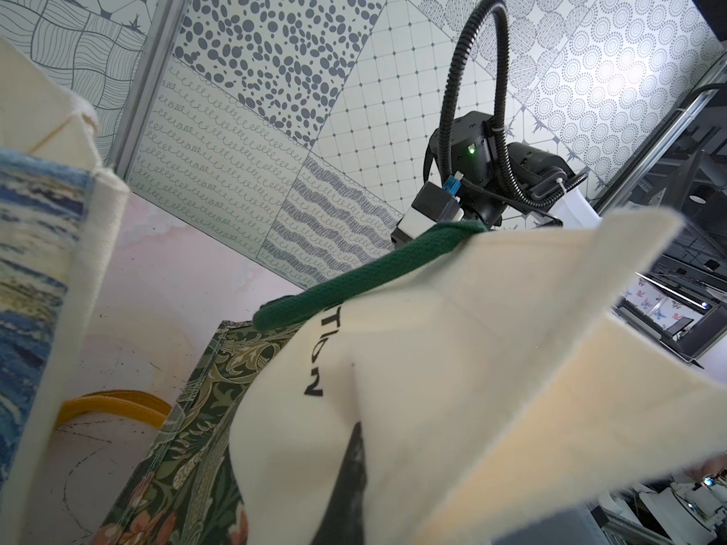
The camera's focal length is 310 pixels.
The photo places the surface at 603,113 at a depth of 67.3 centimeters.
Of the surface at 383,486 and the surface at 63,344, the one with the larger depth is the surface at 63,344.
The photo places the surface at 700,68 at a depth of 63.8 centimeters.
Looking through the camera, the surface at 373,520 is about 6.5 centimeters away.
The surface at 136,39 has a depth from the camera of 56.8 centimeters.
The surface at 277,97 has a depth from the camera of 65.0 centimeters.
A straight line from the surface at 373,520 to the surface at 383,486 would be 0.6 centimeters long.
